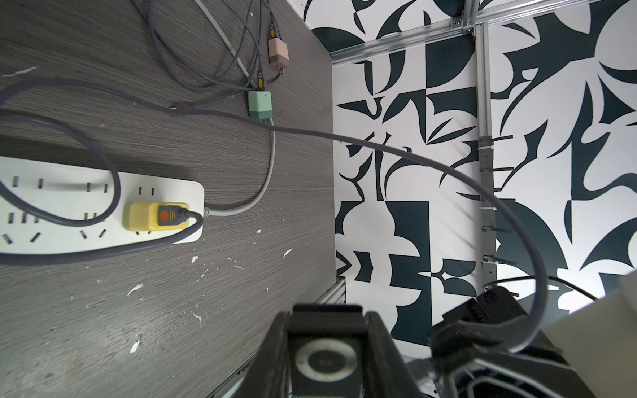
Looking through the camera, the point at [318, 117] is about 0.724 meters away.
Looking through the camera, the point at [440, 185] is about 0.733 meters away.
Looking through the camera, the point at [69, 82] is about 0.225 meters away.
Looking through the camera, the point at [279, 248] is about 0.534 meters away.
